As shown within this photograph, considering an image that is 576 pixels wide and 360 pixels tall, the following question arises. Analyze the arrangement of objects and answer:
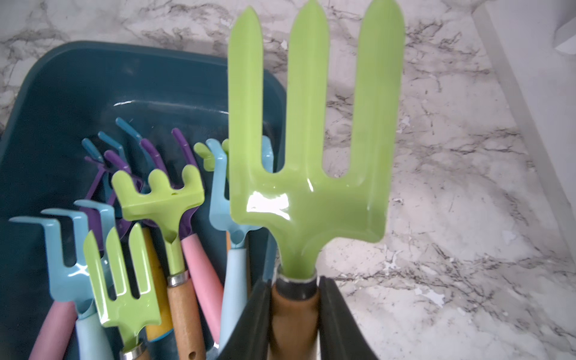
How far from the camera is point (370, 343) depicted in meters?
0.214

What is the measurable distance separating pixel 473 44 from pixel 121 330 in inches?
19.83

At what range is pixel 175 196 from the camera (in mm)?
201

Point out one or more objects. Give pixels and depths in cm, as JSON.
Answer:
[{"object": "green three-tined hand rake", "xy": [311, 156], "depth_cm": 8.2}]

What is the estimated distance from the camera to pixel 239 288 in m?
0.184

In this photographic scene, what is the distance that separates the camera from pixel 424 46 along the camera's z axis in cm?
26.3

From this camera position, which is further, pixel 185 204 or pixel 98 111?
pixel 98 111

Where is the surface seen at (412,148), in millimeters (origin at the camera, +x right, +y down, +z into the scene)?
(148, -33, 244)

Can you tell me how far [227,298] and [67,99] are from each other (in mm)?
239

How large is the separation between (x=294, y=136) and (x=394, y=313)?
0.232 meters

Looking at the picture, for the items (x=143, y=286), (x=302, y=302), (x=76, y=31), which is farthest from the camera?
(x=76, y=31)

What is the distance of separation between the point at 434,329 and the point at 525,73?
0.299m

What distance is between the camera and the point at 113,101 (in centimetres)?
23.1

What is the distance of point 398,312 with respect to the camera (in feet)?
0.716

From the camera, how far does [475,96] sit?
0.253m

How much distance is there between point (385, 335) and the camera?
215mm

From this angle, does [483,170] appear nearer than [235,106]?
No

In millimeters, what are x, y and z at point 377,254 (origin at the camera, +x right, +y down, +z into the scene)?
(99, 79, 227)
